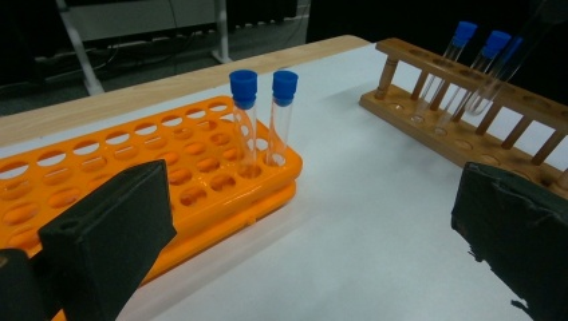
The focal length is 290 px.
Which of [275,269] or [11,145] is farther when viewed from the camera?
[11,145]

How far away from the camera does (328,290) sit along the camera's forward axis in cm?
20.3

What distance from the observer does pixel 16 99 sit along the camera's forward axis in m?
1.403

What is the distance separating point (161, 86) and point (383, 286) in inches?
15.40

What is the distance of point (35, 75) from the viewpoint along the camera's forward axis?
1.253 meters

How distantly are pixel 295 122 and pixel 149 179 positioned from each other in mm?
285

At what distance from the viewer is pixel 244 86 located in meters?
0.165

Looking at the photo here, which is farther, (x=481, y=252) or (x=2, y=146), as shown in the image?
(x=2, y=146)

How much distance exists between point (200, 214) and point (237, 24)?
2360 mm

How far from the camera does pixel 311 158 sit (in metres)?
0.305

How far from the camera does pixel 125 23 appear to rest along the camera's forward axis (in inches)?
56.79

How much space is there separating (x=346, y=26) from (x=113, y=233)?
142.3 centimetres

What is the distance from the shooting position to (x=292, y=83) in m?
0.183

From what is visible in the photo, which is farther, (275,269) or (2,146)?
(2,146)

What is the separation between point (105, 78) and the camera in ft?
5.263

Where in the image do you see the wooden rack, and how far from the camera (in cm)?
(461, 138), 32.8 cm

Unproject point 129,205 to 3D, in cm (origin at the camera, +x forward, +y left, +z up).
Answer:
(6.7, 3.6, -1.0)

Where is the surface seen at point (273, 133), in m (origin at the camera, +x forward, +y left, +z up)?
(0.209, 0.007, 0.020)
